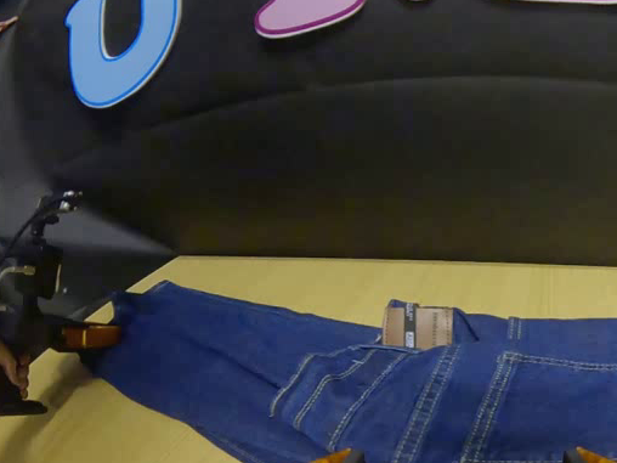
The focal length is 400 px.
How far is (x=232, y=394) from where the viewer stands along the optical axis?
1.050 ft

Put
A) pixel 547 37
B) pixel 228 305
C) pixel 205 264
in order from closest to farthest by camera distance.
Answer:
pixel 547 37 < pixel 228 305 < pixel 205 264

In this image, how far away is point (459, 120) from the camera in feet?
1.118

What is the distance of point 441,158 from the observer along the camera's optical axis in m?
0.374

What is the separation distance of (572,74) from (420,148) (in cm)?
17.2

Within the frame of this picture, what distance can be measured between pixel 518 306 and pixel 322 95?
0.321 meters

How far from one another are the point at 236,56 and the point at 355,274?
33.4 cm

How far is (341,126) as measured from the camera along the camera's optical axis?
15.95 inches

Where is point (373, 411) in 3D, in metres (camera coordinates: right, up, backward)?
(0.034, -0.126, -0.216)

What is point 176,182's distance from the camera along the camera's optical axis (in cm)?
58.7

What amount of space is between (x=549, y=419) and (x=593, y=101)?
305 millimetres

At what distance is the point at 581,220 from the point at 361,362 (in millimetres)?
283

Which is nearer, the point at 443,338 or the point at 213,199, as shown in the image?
the point at 443,338

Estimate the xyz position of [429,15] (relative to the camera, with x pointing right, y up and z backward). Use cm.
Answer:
(8.5, 22.8, -29.5)

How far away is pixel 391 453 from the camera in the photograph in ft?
0.606

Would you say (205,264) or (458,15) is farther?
(205,264)

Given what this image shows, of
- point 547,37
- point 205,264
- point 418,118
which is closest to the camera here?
point 547,37

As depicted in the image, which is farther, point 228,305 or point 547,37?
point 228,305

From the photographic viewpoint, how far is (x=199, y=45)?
0.423 meters

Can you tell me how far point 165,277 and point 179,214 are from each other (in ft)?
0.389

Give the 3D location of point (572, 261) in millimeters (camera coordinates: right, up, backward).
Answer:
(296, -33, -365)

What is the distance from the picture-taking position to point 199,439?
0.286 meters

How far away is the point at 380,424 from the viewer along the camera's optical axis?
205 mm
